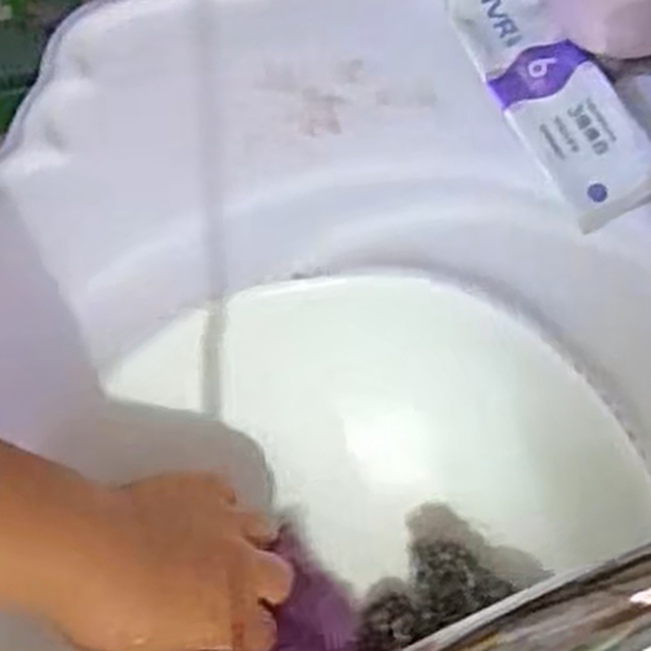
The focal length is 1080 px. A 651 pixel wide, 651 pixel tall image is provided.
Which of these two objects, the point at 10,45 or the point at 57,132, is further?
the point at 10,45

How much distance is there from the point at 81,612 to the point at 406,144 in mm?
257

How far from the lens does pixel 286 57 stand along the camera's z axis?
0.55 meters

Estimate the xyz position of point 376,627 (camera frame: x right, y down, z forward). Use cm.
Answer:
(2.7, 15.6, 58.0)

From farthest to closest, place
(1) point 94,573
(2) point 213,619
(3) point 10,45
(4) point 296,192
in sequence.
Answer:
(3) point 10,45 → (4) point 296,192 → (2) point 213,619 → (1) point 94,573

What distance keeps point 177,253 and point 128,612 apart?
16.9cm

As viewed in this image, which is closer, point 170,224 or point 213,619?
point 213,619

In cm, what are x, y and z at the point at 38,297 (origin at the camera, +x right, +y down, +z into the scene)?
(-13.4, -1.4, 51.7)

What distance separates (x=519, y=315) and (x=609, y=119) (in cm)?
10.8

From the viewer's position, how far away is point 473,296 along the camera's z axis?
511mm

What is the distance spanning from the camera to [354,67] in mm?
541

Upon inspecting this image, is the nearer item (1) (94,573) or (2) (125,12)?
(1) (94,573)

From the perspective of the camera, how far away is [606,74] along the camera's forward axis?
1.725ft

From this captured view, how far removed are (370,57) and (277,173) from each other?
0.08 meters

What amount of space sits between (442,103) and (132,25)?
0.548 ft

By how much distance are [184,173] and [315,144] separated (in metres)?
0.07

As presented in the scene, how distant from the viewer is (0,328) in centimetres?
50.6

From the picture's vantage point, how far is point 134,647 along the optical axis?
0.46 m

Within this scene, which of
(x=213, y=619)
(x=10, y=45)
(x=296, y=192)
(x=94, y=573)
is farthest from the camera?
(x=10, y=45)

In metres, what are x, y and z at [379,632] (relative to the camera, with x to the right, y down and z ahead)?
(0.029, 0.159, 0.580)

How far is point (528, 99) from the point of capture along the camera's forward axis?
20.71 inches

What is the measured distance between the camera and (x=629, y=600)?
18.9cm

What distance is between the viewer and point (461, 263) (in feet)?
1.68
